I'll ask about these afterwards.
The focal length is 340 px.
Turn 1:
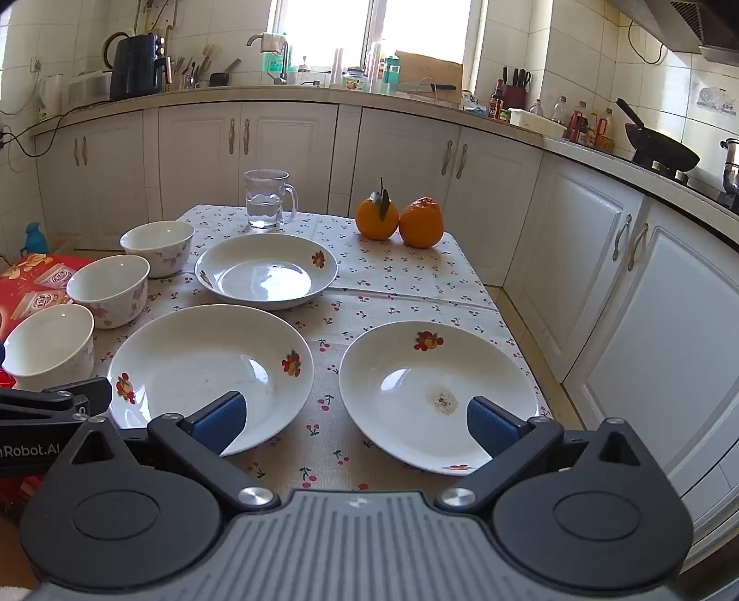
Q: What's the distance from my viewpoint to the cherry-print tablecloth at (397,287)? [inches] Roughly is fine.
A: 19 in
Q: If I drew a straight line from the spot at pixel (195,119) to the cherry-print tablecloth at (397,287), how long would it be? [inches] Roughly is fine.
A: 47 in
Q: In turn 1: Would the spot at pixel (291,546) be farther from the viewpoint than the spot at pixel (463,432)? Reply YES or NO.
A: NO
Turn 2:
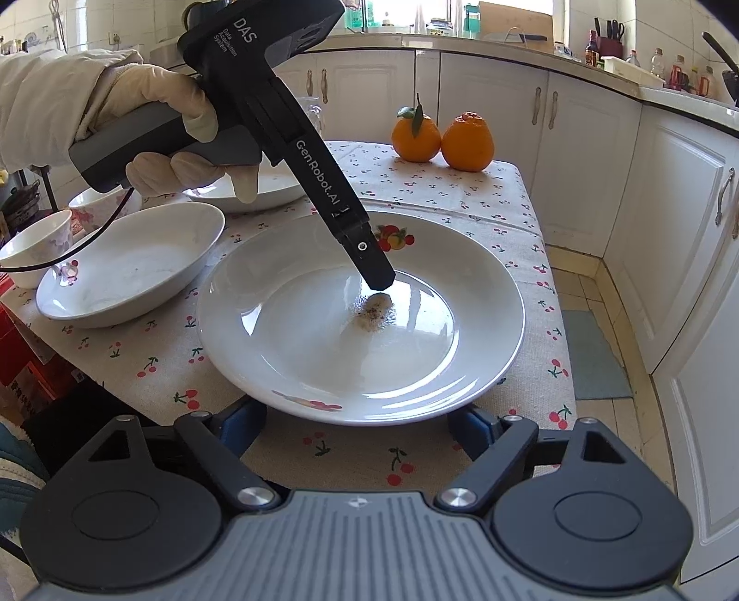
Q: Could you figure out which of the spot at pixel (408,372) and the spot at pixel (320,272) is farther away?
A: the spot at pixel (320,272)
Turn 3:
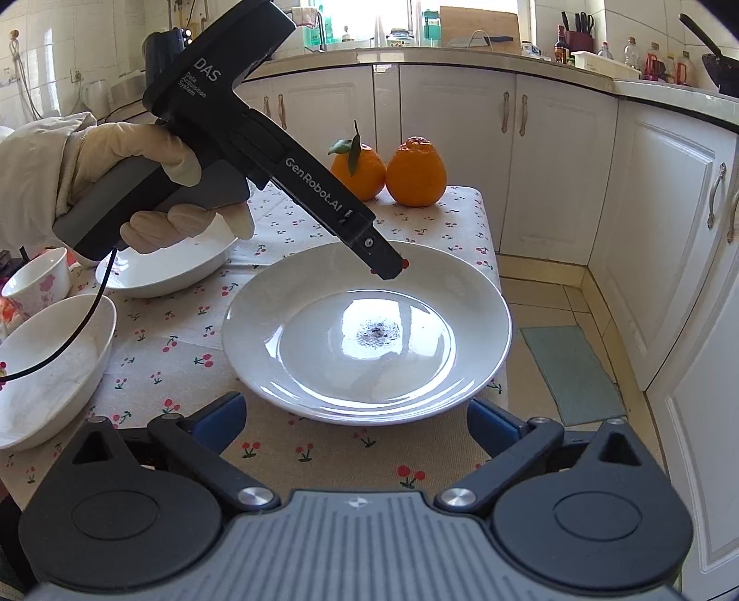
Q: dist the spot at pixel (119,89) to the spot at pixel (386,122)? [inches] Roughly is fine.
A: 56 in
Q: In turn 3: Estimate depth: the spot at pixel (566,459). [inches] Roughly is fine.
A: 3 in
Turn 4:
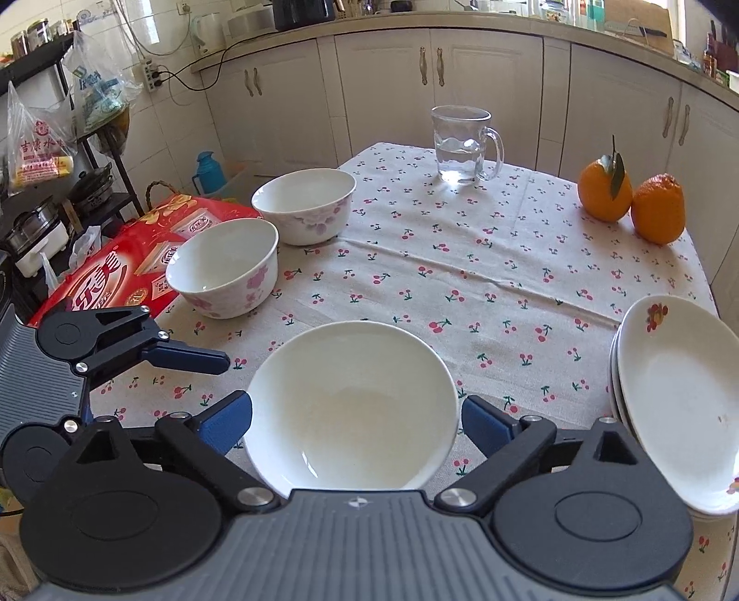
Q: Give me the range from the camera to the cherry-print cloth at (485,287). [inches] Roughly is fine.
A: 11 in
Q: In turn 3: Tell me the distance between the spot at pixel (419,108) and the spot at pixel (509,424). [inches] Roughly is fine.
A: 45 in
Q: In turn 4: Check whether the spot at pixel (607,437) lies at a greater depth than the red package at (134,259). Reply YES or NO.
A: NO
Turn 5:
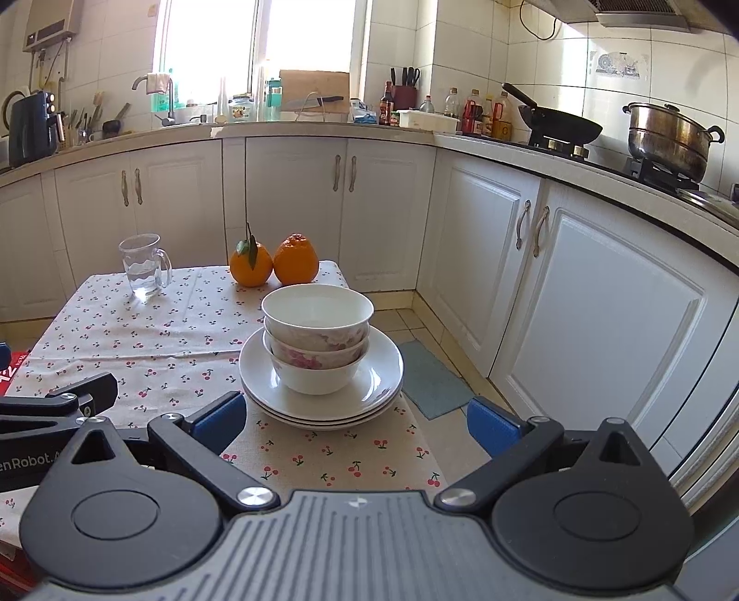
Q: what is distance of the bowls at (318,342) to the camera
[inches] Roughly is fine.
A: 12 in
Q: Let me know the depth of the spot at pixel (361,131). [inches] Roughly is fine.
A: 45 in
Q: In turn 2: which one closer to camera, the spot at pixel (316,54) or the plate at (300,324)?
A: the plate at (300,324)
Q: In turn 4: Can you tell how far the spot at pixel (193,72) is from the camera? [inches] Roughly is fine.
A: 51 in
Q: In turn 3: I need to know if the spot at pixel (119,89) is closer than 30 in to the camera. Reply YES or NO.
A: NO
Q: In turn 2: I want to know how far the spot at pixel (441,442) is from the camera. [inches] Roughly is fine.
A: 6 in
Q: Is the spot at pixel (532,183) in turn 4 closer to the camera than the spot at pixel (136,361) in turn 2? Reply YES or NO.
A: NO
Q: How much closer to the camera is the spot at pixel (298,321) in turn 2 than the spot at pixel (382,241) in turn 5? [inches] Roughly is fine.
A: 50 in
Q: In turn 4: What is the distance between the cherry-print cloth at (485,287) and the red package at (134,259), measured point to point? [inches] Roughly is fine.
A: 20 in
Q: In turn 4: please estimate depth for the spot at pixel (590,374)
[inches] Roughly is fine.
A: 9 in
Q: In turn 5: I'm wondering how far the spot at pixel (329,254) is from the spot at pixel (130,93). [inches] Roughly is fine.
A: 53 in
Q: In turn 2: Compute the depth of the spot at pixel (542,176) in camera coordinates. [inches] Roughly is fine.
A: 42 in
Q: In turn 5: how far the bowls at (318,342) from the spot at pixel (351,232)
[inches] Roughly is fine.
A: 45 in
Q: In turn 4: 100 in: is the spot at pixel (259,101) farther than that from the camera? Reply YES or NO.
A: NO
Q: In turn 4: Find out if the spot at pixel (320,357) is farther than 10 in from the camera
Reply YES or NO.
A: NO
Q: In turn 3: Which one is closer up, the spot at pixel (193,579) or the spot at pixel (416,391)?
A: the spot at pixel (193,579)
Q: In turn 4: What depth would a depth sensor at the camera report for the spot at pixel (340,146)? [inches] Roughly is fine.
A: 53 in
